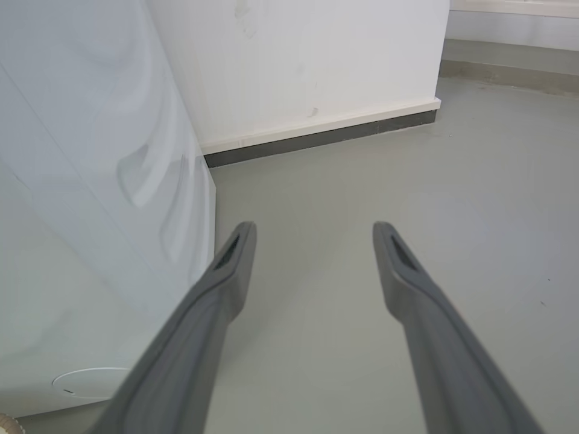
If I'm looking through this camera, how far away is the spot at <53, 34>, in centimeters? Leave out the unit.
24.8
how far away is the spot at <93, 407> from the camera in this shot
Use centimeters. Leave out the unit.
44.1
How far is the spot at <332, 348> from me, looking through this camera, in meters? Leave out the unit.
0.465
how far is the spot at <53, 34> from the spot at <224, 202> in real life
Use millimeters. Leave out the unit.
543
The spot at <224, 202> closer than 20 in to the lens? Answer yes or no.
no
